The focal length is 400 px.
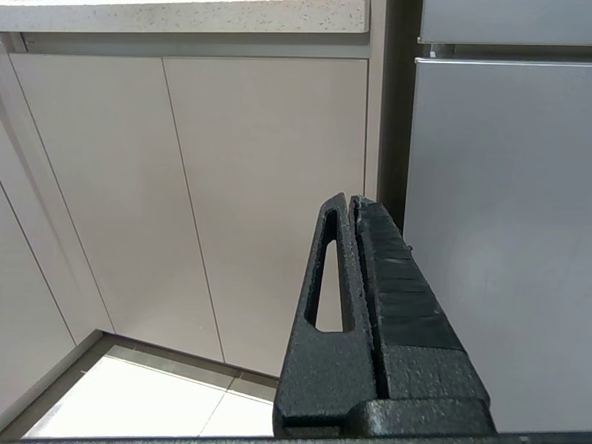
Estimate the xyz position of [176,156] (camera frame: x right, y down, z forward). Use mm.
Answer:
(-204, -112, 695)

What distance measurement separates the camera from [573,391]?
52.7cm

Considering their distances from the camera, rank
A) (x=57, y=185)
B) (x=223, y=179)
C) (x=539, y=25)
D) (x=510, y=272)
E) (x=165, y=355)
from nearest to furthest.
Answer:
(x=539, y=25), (x=510, y=272), (x=223, y=179), (x=57, y=185), (x=165, y=355)

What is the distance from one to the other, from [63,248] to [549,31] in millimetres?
996

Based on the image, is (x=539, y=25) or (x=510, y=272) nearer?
(x=539, y=25)

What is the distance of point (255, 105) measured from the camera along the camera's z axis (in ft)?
1.960

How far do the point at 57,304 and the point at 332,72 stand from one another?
83.6cm

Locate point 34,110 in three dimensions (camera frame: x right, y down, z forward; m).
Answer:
(-0.486, -0.209, 0.765)

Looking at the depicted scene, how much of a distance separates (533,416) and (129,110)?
813mm

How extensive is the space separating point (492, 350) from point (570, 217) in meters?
0.227

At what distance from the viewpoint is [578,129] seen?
1.247 ft

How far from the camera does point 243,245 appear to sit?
74.1 cm

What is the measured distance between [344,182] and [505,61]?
280mm

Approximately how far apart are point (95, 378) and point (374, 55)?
1.039m

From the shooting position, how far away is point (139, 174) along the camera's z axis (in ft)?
2.452

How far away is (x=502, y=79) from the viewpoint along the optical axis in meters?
0.388

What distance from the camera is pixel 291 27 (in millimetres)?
507

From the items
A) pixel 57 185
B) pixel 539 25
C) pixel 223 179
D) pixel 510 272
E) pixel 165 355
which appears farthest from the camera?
pixel 165 355

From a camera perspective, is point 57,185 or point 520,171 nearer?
point 520,171

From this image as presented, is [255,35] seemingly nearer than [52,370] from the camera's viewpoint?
Yes

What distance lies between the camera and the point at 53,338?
96.1 cm

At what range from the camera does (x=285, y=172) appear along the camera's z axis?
635 mm

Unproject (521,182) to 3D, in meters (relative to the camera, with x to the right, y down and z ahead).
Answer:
(0.251, -0.044, 0.424)
